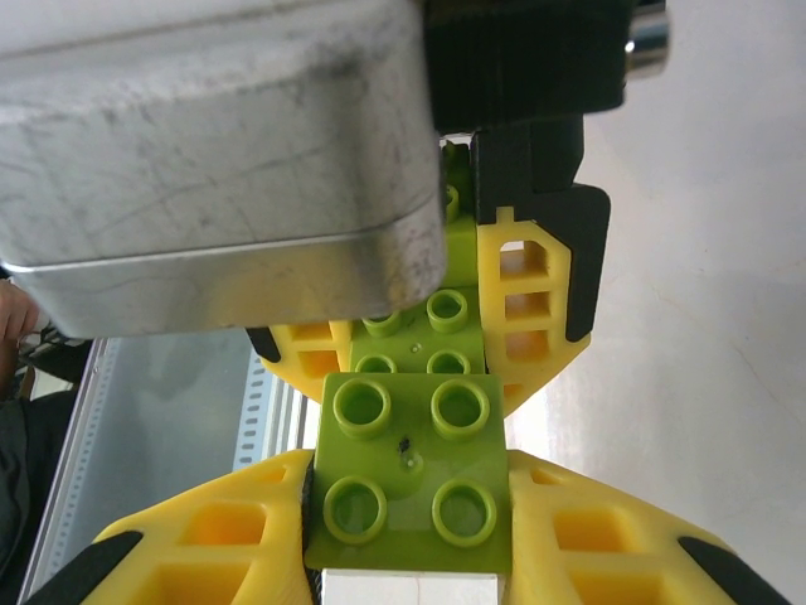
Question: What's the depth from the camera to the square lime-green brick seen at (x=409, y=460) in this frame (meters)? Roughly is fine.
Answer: ~0.08 m.

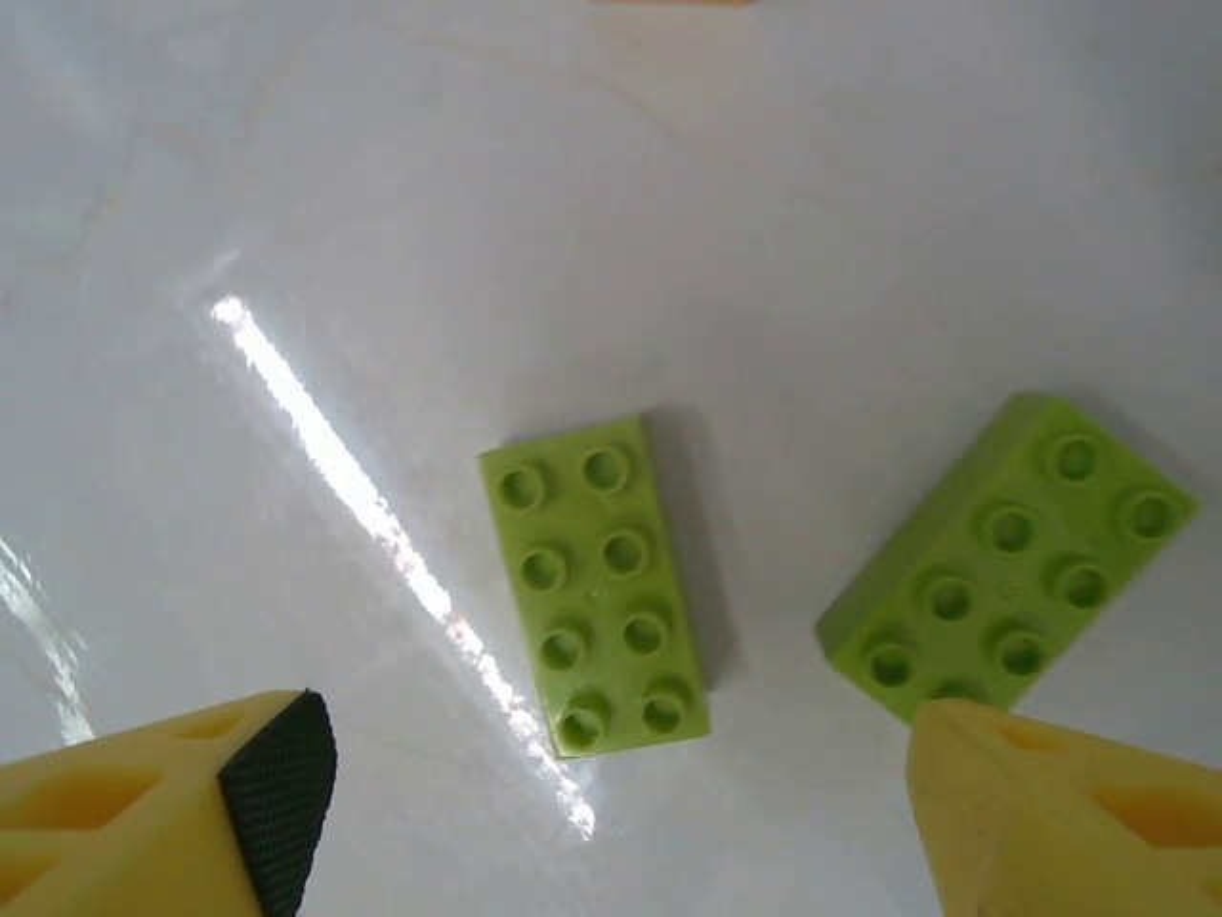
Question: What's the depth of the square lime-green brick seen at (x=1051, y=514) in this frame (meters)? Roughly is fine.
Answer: ~0.13 m.

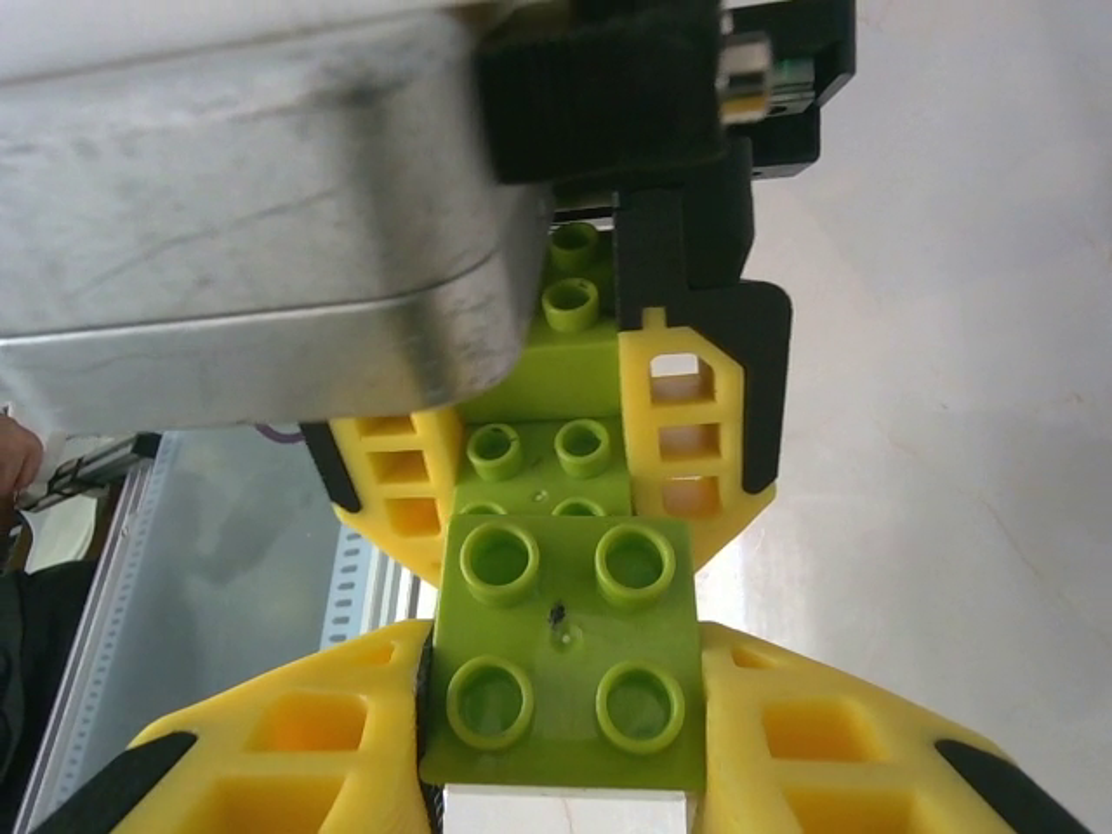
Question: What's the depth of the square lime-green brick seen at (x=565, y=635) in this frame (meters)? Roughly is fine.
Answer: ~0.08 m.

